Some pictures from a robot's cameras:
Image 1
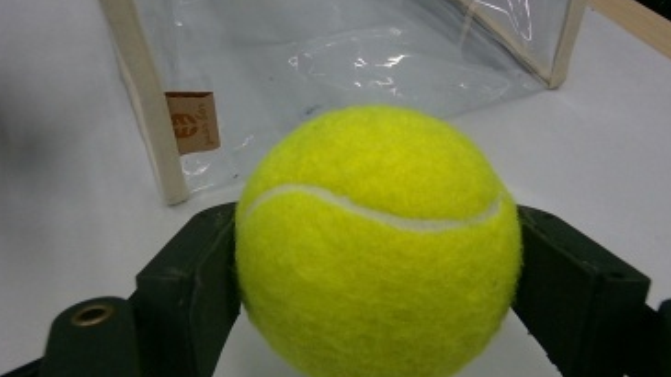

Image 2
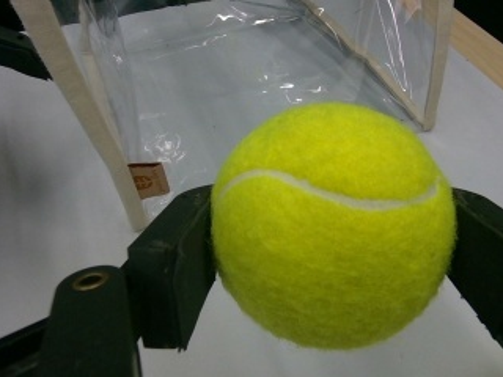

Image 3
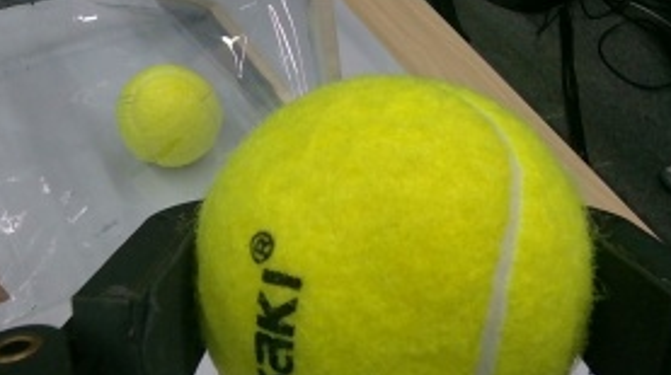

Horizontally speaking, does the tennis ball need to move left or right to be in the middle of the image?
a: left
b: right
b
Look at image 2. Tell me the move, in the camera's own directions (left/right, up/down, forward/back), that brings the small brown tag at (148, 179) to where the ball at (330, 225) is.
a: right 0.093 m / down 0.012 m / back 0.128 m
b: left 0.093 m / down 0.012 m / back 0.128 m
a
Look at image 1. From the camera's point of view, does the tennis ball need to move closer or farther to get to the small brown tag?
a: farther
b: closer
a
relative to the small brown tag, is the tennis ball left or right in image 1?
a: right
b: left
a
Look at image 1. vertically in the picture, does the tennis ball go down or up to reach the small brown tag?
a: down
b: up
b
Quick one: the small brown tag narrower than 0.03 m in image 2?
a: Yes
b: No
a
